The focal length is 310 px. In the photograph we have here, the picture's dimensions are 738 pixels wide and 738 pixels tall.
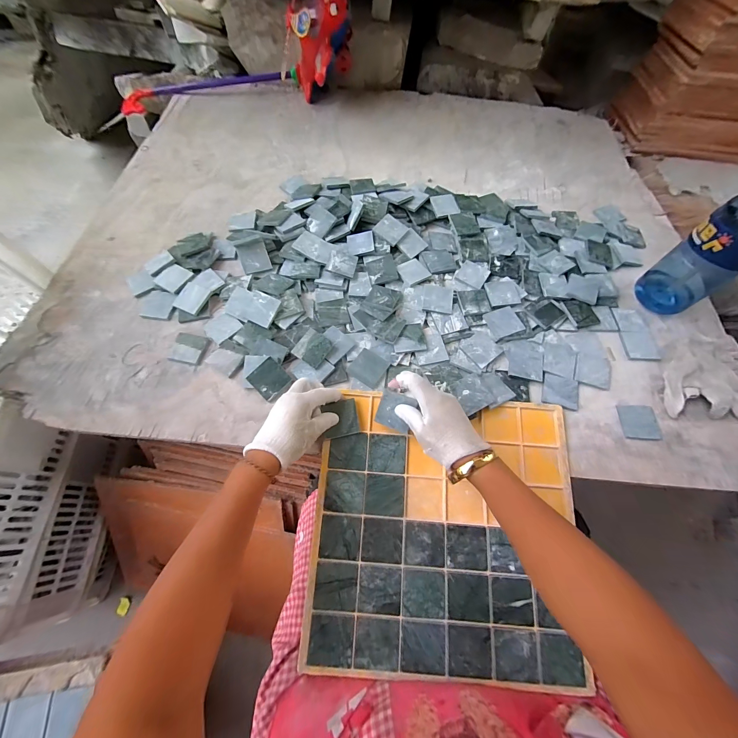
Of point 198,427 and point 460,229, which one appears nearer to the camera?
point 198,427

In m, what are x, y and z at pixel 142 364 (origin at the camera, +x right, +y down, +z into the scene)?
(-0.348, -0.007, 0.484)

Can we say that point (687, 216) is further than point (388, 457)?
Yes

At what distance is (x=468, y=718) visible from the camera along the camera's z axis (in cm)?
29.7

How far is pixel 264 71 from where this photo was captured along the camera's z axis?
820mm

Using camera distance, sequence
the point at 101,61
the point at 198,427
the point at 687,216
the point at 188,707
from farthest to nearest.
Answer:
the point at 101,61 → the point at 687,216 → the point at 198,427 → the point at 188,707

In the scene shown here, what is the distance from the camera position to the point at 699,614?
0.725m

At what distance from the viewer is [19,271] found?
50.9 cm

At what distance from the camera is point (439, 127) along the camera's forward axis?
0.736 metres

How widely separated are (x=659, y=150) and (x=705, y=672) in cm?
99.8

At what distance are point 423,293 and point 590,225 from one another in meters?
0.365

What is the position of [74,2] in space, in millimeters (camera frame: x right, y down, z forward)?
(-792, -985, 846)

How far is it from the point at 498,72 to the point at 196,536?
111.4 centimetres

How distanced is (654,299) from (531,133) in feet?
1.636

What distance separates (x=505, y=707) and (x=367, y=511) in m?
0.223

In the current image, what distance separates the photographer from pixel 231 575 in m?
0.290

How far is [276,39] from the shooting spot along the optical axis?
754 mm

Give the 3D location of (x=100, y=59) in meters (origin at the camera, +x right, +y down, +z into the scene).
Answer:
(-0.873, -1.007, 1.025)

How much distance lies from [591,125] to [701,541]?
1.088 meters

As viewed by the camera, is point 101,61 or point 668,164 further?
point 101,61

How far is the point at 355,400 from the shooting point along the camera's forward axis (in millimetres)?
444

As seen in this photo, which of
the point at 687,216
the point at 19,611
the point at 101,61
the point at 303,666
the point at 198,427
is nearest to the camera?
the point at 303,666

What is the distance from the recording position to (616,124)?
0.807 meters
